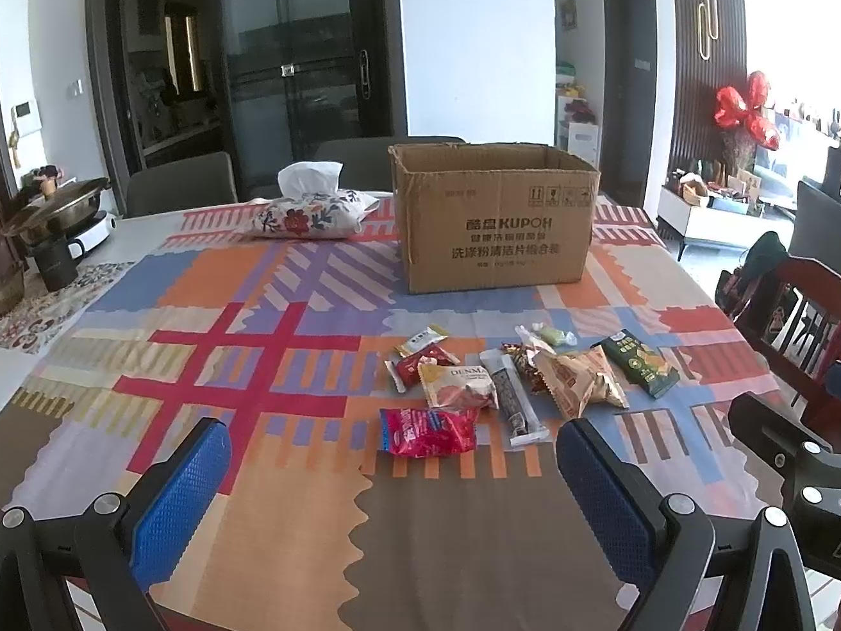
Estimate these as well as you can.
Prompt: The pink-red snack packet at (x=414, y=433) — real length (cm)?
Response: ~6.7 centimeters

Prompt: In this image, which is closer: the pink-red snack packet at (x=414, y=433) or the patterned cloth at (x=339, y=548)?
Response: the patterned cloth

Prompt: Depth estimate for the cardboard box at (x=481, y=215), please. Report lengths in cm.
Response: ~41.2 centimeters

